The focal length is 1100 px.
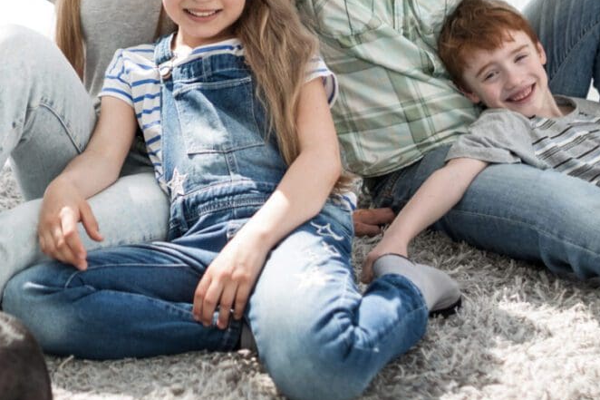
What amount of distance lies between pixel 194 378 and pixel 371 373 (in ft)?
0.68

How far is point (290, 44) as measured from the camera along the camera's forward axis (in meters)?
1.52

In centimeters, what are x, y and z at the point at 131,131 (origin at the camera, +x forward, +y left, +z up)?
(158, 24, 10)

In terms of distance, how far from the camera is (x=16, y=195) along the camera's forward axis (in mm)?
2096

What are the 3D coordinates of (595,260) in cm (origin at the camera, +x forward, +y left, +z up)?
(162, -42, -8)

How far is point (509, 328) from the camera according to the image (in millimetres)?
1483

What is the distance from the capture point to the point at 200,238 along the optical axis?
1.43 meters

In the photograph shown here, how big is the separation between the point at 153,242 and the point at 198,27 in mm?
303

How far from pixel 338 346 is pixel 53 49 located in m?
0.59

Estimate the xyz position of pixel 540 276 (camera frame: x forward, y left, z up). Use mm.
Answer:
(1707, -357, -113)

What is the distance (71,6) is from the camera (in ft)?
5.74

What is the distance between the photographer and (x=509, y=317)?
1.52 meters

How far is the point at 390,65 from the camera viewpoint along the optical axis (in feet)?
5.93

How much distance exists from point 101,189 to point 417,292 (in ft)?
1.47

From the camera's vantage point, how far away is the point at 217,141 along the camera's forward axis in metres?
1.48

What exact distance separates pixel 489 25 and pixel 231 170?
58 cm

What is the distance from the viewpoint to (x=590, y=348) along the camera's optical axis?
4.68ft

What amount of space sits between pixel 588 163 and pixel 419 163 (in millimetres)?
262
